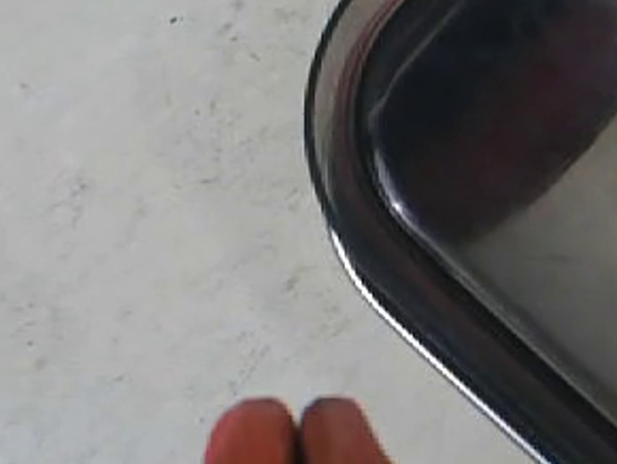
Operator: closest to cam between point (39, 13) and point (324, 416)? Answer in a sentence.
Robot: Of point (39, 13) and point (324, 416), the shallower in depth is point (324, 416).
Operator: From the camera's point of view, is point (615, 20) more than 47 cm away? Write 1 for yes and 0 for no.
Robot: 0
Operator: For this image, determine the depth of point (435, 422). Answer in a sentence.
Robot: Point (435, 422) lies at roughly 26.3 cm from the camera.
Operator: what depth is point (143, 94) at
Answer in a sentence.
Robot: Seen from the camera, point (143, 94) lies at a depth of 27.6 cm.
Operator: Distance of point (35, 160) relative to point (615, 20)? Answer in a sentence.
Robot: Taking depth into account, point (615, 20) and point (35, 160) are 15.4 cm apart.
